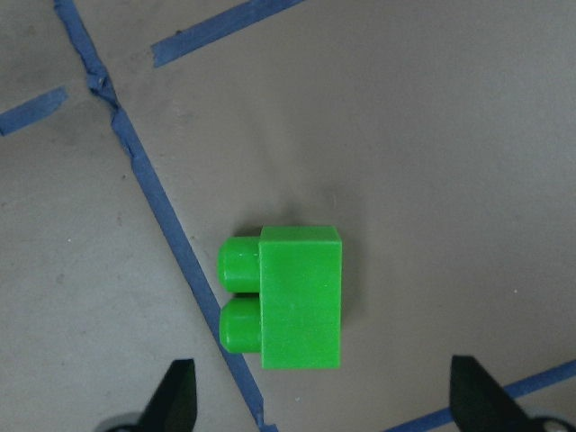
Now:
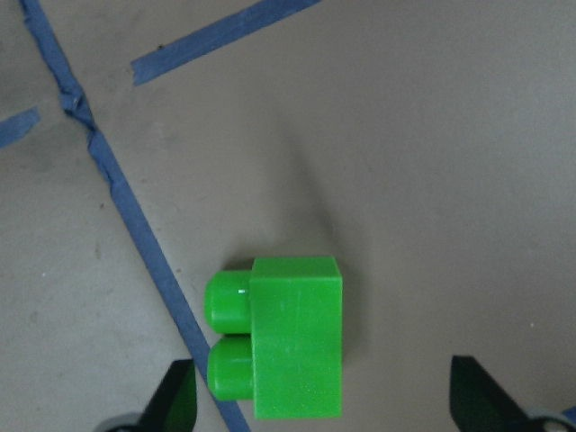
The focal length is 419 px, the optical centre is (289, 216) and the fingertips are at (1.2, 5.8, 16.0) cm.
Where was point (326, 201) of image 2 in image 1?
[328, 174]
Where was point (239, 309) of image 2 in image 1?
[249, 270]
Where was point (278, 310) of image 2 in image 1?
[284, 272]
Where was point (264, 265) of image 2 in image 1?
[271, 233]
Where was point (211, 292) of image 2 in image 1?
[223, 255]
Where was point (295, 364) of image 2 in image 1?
[299, 320]
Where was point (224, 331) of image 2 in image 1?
[235, 290]
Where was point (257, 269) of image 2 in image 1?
[265, 236]
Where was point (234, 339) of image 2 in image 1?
[243, 299]
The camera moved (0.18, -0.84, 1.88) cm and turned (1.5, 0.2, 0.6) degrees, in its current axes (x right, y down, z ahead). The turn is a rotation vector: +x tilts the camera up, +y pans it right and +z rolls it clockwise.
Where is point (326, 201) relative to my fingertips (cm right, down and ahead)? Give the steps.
Match in image 1: (328, 174)
Lens distortion: small
With the camera's turn undone = (328, 174) rotated by (-1.5, -0.2, -0.6) degrees = (326, 185)
Parallax in y = 185 − 201 = -16 px
Pixels from centre = 185 − 216 = -31 px
Depth = (focal length × move down − pixels from centre × move ahead) ÷ parallax = (419 × (-0.84) − (-31) × 1.88) ÷ (-16) = (-351.96 − (-58.28)) ÷ (-16) = -293.68 ÷ (-16) = 18.4 cm
Right of the camera = (x − centre x) × depth ÷ focal length = (326 − 289) × 18.4 ÷ 419 = 1.6 cm
Down from the camera = (y − centre y) × depth ÷ focal length = (201 − 216) × 18.4 ÷ 419 = -0.7 cm
Offset = (right, down, depth) − fingertips = (1.6, -0.7, 18.4) − (1.2, 5.8, 16.0) = (0.4, -6.5, 2.4) cm
Would closing now pinch that exact spot? no
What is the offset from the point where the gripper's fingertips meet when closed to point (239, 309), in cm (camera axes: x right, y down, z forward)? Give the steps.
Match in image 1: (249, 270)
Lens distortion: small
With the camera's turn undone = (249, 270) rotated by (-1.5, -0.2, -0.6) degrees = (248, 282)
Parallax in y = 282 − 309 = -27 px
Pixels from centre = 282 − 216 = 66 px
Depth = (focal length × move down − pixels from centre × move ahead) ÷ parallax = (419 × (-0.84) − 66 × 1.88) ÷ (-27) = (-351.96 − 124.08) ÷ (-27) = -476.04 ÷ (-27) = 17.6 cm
Right of the camera = (x − centre x) × depth ÷ focal length = (239 − 289) × 17.6 ÷ 419 = -2.1 cm
Down from the camera = (y − centre y) × depth ÷ focal length = (309 − 216) × 17.6 ÷ 419 = 3.9 cm
Offset = (right, down, depth) − fingertips = (-2.1, 3.9, 17.6) − (1.2, 5.8, 16.0) = (-3.3, -1.9, 1.6) cm
Would closing now pinch that exact spot? no
